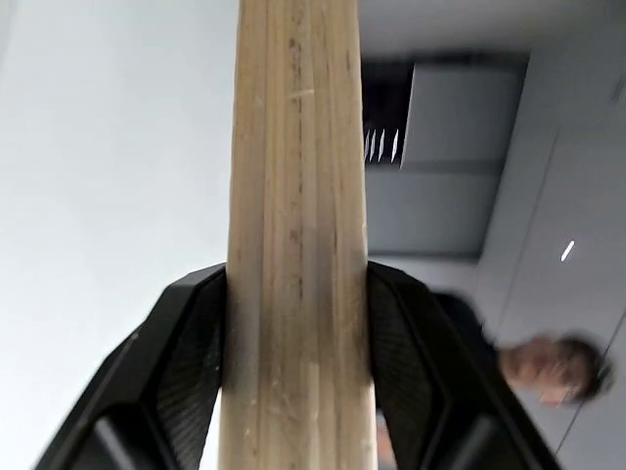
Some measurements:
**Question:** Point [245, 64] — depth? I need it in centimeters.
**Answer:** 10.0

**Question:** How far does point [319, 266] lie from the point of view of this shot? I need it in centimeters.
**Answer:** 8.5

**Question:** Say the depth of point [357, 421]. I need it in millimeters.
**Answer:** 79

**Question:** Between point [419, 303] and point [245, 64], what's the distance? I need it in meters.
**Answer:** 0.094

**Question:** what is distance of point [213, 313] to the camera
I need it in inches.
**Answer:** 3.1

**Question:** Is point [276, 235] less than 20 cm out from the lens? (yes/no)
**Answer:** Yes

